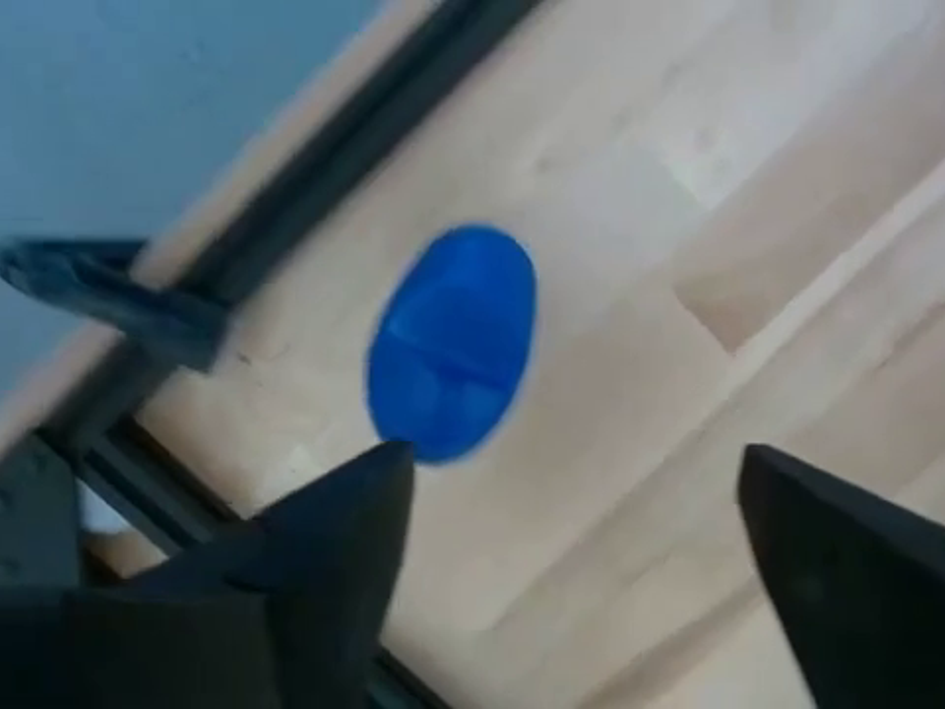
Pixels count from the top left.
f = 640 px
Q: Exercise: find the lateral displacement from the fingertips to the blue cap near (453, 341).
A: 27 mm left
Q: After going 40 mm forward, am I still short of the blue cap near (453, 341)? (yes/no)
A: yes
